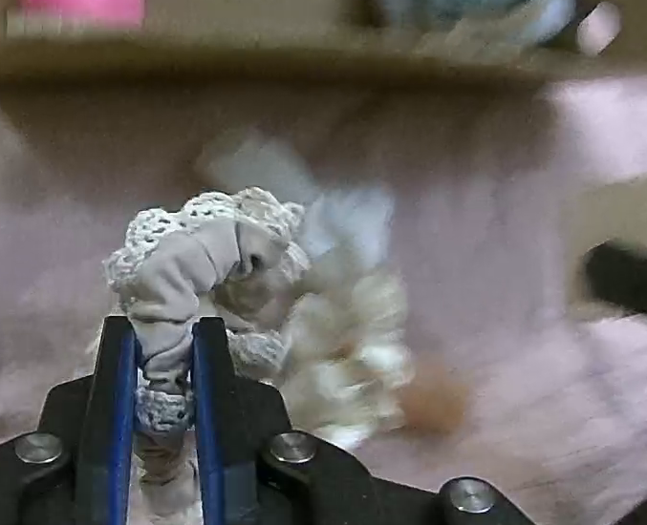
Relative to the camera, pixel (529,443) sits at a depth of 21.9 cm.
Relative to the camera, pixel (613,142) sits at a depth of 29.0 cm.
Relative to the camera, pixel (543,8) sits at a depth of 20.8 cm.
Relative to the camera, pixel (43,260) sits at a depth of 17.1 cm.
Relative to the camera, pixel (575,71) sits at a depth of 22.3 cm.
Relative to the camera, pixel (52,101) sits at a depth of 17.9 cm.
